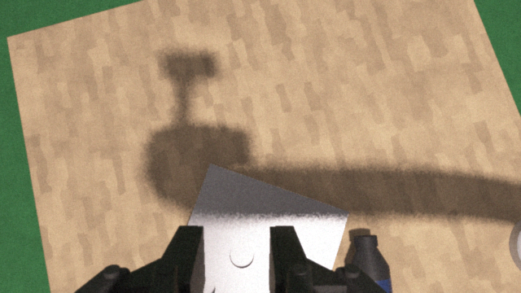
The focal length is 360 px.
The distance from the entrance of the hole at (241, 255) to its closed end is 1.0 centimetres.
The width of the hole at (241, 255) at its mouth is 3.3 centimetres.
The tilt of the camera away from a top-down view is 9°.
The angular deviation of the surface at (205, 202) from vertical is 90°.
